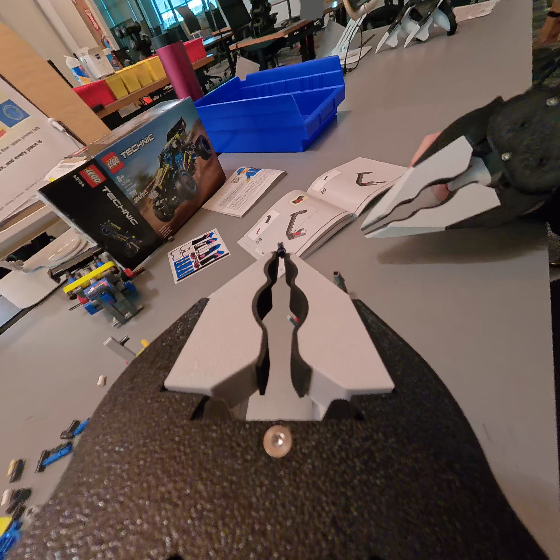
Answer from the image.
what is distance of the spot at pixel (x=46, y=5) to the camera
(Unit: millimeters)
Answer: approximately 4588 mm
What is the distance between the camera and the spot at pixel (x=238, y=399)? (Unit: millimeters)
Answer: approximately 70 mm
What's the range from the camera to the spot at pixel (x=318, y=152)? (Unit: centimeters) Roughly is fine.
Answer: approximately 46 cm
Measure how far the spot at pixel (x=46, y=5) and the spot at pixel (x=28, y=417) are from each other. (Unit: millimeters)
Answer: approximately 8221 mm
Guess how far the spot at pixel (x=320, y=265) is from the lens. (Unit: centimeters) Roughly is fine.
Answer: approximately 28 cm
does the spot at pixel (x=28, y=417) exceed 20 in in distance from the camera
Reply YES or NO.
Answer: NO
